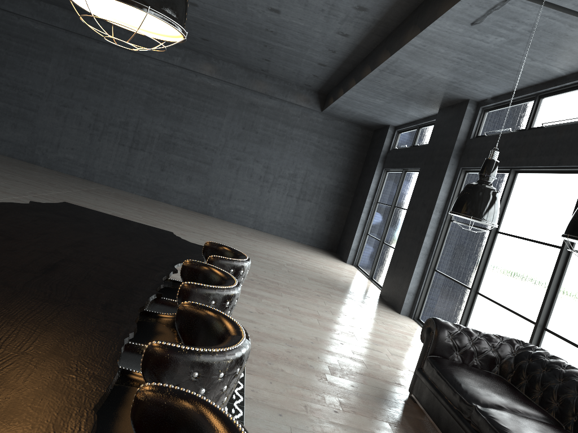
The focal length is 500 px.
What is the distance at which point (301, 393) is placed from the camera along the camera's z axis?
4032mm

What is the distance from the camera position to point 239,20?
383 inches

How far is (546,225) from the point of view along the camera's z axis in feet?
19.0

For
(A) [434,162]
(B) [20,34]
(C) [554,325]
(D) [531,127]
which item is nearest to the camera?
(C) [554,325]

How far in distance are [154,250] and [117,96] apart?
1203 cm

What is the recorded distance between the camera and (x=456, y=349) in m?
4.59

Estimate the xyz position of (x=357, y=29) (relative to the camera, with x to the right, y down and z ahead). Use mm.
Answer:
(1115, -2994, 8205)

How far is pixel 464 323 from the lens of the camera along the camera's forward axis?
6.87 metres

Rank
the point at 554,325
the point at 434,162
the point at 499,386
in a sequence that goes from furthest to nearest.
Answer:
the point at 434,162, the point at 554,325, the point at 499,386

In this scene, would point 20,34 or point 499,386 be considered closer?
point 499,386

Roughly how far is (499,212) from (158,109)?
33.8 feet

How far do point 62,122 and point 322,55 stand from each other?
793 centimetres

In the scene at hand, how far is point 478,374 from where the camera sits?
435cm

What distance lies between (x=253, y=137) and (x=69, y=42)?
5698mm

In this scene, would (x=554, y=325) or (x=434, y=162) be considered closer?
(x=554, y=325)

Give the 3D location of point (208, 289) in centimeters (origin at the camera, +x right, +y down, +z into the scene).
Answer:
(-33, 32, 204)

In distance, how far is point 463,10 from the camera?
516 centimetres

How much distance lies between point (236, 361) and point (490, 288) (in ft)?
19.2

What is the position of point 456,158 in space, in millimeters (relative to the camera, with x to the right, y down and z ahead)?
(2818, -889, 8427)

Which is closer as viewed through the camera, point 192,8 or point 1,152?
point 192,8

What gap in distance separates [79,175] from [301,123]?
6.46 m

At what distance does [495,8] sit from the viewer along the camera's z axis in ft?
16.1

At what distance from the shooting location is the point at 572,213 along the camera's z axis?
5.39 m
